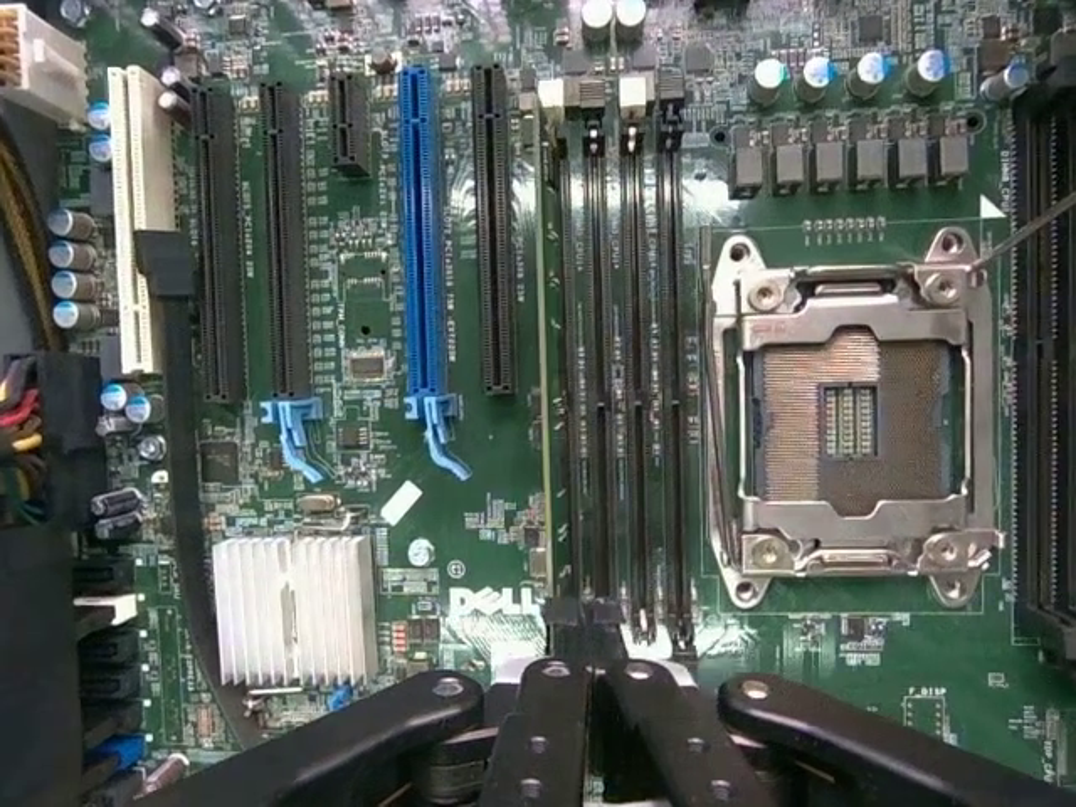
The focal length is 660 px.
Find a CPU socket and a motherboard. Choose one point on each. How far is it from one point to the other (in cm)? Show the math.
CPU socket: at (849, 390), depth: about 18.0 cm
Motherboard: at (622, 301), depth: about 18.6 cm
Gap across the image: about 6.6 cm
Depth gap = 18.6 - 18.0 = 0.6 cm
Total distance = sqrt(gap across the image^2 + depth gap^2) = sqrt(6.6^2 + 0.6^2) = 6.6 cm
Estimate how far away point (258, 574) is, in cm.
19.1
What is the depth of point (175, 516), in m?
0.192
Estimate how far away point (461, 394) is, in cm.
19.3
